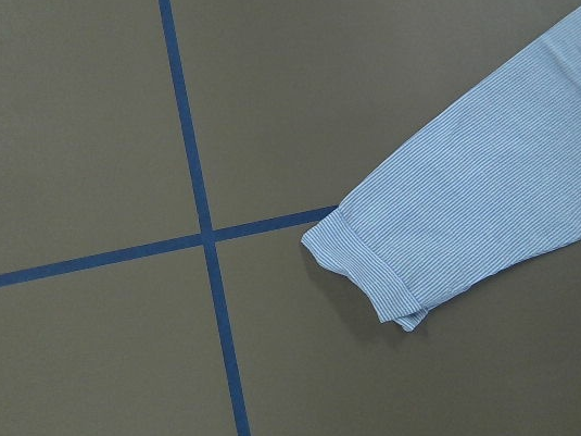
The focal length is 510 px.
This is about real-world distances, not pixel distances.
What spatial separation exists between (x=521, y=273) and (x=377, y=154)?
0.514ft

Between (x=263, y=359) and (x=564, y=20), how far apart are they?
400 mm

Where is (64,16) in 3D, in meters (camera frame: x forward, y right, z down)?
(0.448, -0.199, -0.178)

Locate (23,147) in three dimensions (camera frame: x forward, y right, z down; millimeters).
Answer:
(433, -226, -60)

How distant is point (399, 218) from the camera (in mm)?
420

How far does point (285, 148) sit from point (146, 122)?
12.1cm

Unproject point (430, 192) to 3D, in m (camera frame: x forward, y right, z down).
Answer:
(0.425, 0.119, -0.021)

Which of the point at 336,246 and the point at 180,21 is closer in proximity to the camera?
the point at 336,246

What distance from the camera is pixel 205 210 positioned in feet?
1.40

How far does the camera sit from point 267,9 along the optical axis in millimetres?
448

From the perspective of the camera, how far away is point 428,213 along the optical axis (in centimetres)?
42.2

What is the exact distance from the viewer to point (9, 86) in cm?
44.0

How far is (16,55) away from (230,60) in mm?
186

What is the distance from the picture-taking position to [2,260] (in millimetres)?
422

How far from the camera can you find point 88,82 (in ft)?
1.44

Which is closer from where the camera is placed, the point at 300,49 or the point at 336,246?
the point at 336,246

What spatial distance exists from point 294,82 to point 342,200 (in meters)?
0.11

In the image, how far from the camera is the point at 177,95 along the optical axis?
43.9cm

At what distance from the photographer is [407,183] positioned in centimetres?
42.5

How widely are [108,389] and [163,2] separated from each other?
1.088 feet

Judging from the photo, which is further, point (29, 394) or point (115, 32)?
point (115, 32)
